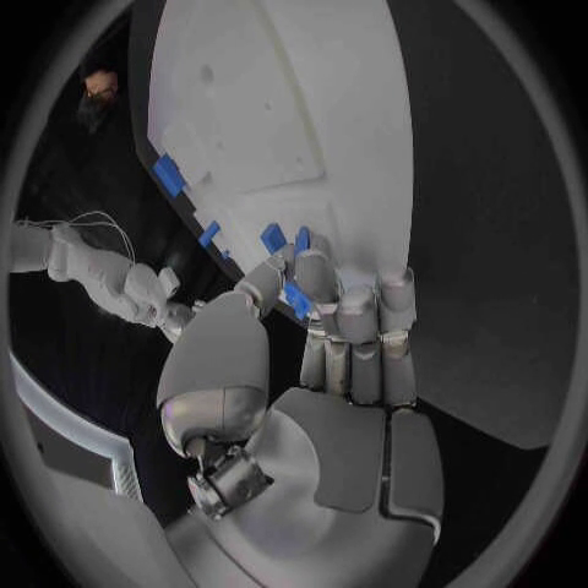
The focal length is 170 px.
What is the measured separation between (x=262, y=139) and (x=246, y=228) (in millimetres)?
135

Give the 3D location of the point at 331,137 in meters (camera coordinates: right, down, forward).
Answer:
(0.019, -0.068, 0.075)

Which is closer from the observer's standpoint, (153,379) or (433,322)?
(433,322)

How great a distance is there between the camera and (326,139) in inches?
3.03

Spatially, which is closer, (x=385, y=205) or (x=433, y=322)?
(x=385, y=205)

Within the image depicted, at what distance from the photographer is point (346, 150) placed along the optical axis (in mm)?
76

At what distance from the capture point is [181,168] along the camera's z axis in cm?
19.7

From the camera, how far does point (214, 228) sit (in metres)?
0.234

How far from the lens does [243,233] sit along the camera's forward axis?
9.26 inches

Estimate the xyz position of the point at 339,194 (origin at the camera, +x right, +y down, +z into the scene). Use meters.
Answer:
(0.028, -0.052, 0.099)

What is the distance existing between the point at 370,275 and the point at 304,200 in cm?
7.4

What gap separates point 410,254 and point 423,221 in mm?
26

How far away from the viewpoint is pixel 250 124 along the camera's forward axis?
3.34 inches

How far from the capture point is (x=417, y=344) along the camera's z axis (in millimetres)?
167

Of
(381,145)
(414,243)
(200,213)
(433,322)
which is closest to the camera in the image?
(381,145)

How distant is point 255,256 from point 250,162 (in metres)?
0.163

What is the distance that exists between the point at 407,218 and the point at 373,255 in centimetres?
3.9

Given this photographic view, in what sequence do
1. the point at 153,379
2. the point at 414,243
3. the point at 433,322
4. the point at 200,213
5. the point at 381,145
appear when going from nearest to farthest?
the point at 381,145, the point at 414,243, the point at 433,322, the point at 200,213, the point at 153,379

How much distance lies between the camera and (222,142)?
0.112m

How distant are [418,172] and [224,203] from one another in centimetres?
22.1

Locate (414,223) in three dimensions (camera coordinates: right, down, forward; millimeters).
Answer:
(71, -34, 82)

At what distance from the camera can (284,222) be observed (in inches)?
5.59

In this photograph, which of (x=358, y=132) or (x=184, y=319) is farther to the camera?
(x=184, y=319)
